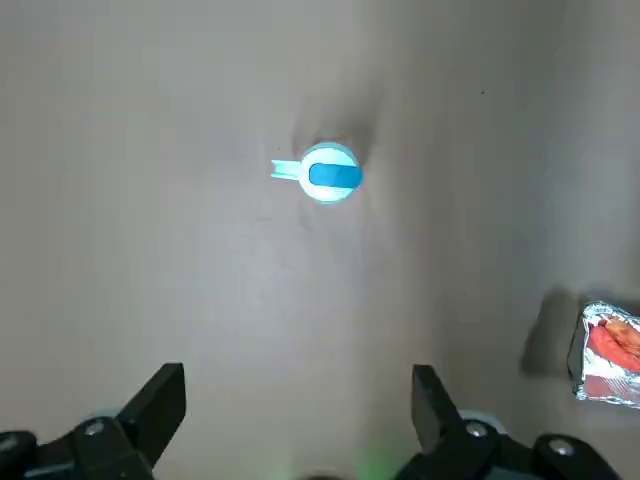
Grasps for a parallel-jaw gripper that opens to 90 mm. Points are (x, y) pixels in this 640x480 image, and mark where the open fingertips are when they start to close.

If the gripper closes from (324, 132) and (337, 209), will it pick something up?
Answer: Yes

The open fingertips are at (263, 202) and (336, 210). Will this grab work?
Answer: No

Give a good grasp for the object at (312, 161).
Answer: [[296, 153], [365, 191]]

